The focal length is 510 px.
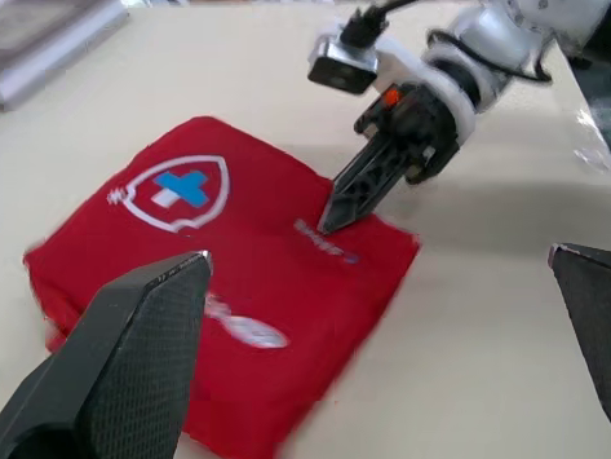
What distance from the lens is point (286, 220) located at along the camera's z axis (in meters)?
0.319

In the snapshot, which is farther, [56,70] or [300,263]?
[56,70]

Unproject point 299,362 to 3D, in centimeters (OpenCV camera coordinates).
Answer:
(-0.3, 6.7, 25.8)

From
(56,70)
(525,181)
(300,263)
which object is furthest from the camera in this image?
(56,70)

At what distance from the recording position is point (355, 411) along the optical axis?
253 millimetres

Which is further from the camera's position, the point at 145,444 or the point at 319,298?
the point at 319,298

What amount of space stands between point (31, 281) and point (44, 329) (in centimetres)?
3.1

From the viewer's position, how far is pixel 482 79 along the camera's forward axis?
309 millimetres

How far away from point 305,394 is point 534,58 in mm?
252

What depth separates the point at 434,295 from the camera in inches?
11.94

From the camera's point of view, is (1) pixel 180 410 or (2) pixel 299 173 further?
(2) pixel 299 173

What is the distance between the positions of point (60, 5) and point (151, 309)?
71.8 cm

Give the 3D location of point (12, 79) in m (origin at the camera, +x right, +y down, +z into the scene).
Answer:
(-0.310, -0.159, 0.549)

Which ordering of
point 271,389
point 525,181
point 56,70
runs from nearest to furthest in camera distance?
1. point 271,389
2. point 525,181
3. point 56,70

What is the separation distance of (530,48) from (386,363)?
215 millimetres

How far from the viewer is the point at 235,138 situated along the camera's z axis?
34.9 centimetres

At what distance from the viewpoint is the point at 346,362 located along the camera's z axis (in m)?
0.274

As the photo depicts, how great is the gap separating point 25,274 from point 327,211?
0.198 metres

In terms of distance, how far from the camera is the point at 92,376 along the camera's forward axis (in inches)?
2.43

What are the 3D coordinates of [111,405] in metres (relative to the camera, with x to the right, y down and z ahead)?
(-0.023, 0.021, 0.063)

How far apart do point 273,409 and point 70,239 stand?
0.508 feet

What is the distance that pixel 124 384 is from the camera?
0.216 feet

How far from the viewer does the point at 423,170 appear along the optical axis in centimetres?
32.7
